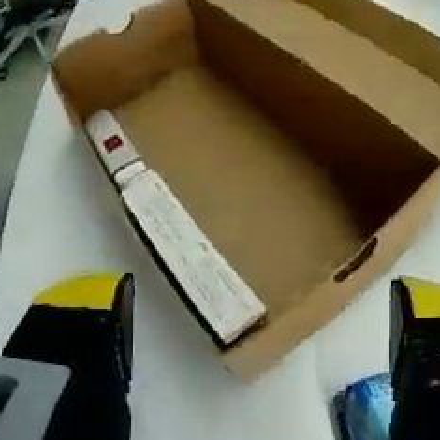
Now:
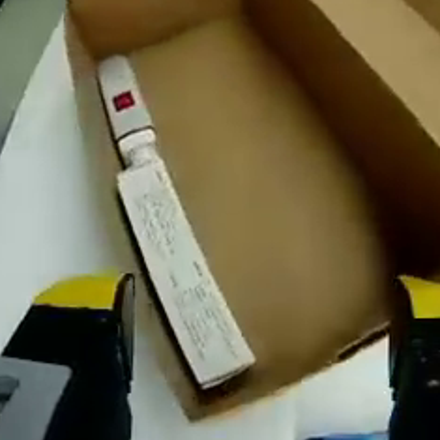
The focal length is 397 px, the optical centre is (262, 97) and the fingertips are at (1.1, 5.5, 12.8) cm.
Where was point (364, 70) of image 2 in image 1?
[314, 77]
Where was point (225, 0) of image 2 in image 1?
[184, 51]
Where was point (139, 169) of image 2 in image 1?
[138, 186]
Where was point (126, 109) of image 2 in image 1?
[116, 149]
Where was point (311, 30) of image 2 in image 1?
[263, 58]
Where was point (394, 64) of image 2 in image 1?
[338, 68]
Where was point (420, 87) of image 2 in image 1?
[363, 81]
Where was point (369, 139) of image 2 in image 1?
[327, 137]
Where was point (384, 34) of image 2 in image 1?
[321, 47]
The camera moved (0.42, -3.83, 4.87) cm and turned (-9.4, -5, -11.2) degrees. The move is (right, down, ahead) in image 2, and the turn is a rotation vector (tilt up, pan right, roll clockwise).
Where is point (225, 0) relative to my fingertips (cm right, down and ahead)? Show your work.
Match in image 1: (184, 51)
Lens distortion: small
Corrected for the turn = (184, 51) rotated by (9.4, 5, 11.2) degrees = (234, -27)
Parallax in y = -27 − 0 = -27 px
Pixels from centre = -27 − 97 = -124 px
Depth = (focal length × move down − pixels from centre × move ahead) / parallax = (397 × (-3.83) − (-124) × 4.87) / (-27) = (-1520.51 − (-603.88)) / (-27) = -916.63 / (-27) = 33.9 cm
Right of the camera ≈ -3.2 cm
Down from the camera ≈ -8.5 cm
From the fingertips = (right, down, depth) − fingertips = (-3.2, -8.5, 33.9) − (1.1, 5.5, 12.8) = (-4.3, -14.0, 21.1) cm
If I closed now, would that point be between the fingertips? no
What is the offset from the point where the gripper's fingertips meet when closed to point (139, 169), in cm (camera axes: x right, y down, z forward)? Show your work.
Match in image 1: (138, 186)
Lens distortion: small
Corrected for the turn = (138, 186) rotated by (9.4, 5, 11.2) degrees = (169, 97)
Parallax in y = 97 − 169 = -72 px
Pixels from centre = 97 − 97 = 0 px
Depth = (focal length × move down − pixels from centre × move ahead) / parallax = (397 × (-3.83) − 0 × 4.87) / (-72) = (-1520.51 − 0) / (-72) = -1520.51 / (-72) = 21.1 cm
Right of the camera ≈ -6.8 cm
Down from the camera ≈ 4.0 cm
From the fingertips = (right, down, depth) − fingertips = (-6.8, 4.0, 21.1) − (1.1, 5.5, 12.8) = (-7.9, -1.5, 8.3) cm
If I closed now, would that point be between the fingertips? no
